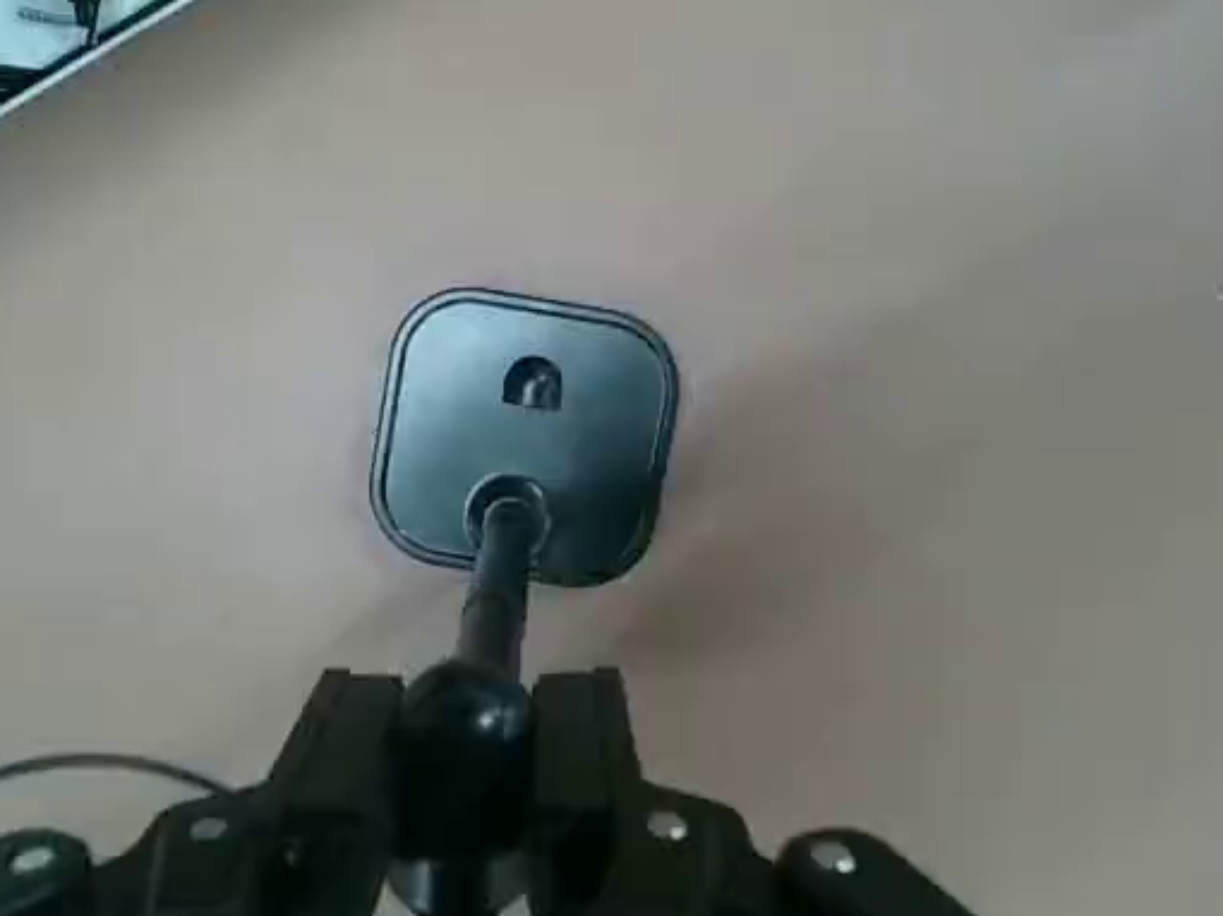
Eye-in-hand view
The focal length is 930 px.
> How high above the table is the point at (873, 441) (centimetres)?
Approximately 0.0 cm
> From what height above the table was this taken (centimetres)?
Approximately 41.4 cm
